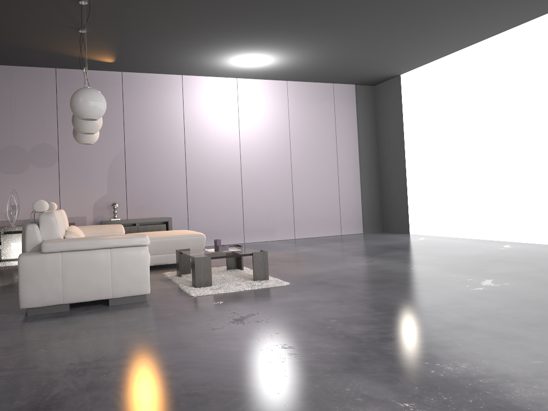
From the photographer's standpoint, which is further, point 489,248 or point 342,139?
point 342,139

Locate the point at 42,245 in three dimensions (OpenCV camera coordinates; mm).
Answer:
(-1719, 469, 3513)

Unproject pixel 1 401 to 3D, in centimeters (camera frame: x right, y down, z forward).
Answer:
(-111, 89, 193)

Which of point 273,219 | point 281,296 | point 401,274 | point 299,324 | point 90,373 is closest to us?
point 90,373

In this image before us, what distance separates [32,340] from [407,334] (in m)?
2.18

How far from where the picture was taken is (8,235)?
6751 mm

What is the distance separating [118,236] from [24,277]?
70cm

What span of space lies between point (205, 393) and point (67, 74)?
271 inches

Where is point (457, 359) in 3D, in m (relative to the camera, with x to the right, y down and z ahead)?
(0.84, 0.81, 2.16)

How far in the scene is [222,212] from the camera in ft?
27.5

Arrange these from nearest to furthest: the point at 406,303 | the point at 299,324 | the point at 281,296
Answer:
the point at 299,324 < the point at 406,303 < the point at 281,296

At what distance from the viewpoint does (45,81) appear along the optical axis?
24.4ft

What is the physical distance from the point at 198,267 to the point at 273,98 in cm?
525

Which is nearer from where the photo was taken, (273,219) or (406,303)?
(406,303)

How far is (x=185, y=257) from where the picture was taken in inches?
200

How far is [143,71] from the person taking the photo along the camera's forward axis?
7.93 meters

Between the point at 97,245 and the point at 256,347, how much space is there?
1.75m

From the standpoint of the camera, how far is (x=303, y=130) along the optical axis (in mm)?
9077

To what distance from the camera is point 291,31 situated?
6339 mm

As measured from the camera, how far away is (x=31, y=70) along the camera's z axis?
7.36m

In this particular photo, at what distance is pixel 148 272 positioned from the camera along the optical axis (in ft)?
12.4

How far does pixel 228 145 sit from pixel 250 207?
1.18 metres
